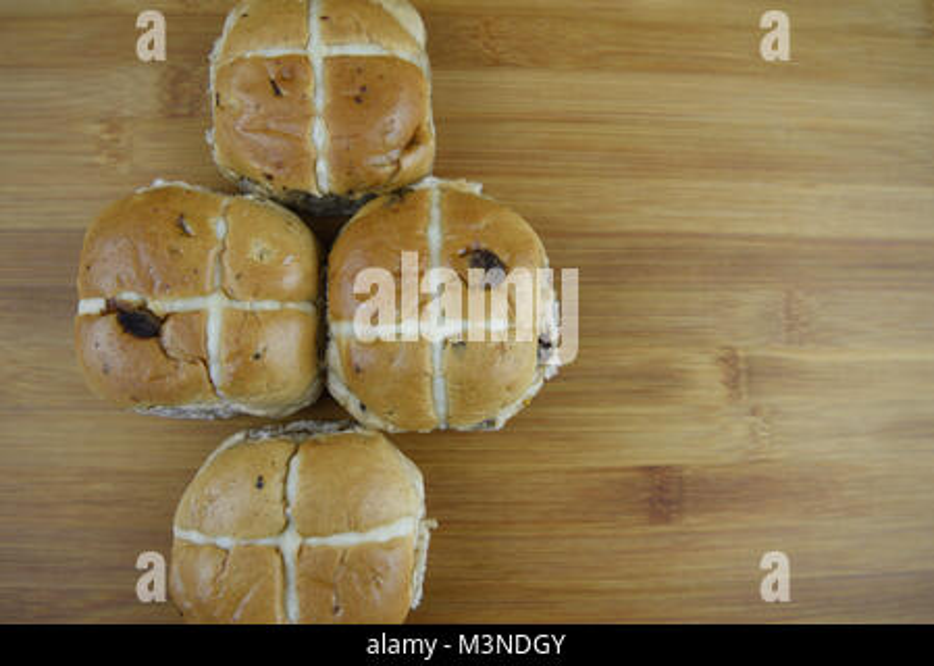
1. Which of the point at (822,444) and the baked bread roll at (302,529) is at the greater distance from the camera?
Between the point at (822,444) and the baked bread roll at (302,529), the more distant from the lens is the point at (822,444).
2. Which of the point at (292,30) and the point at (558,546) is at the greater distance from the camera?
Between the point at (292,30) and the point at (558,546), the more distant from the lens is the point at (558,546).
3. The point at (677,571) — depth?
The scene depth at the point at (677,571) is 0.258 meters.
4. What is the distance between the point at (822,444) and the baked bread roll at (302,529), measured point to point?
The point at (822,444) and the baked bread roll at (302,529) are 0.188 meters apart.
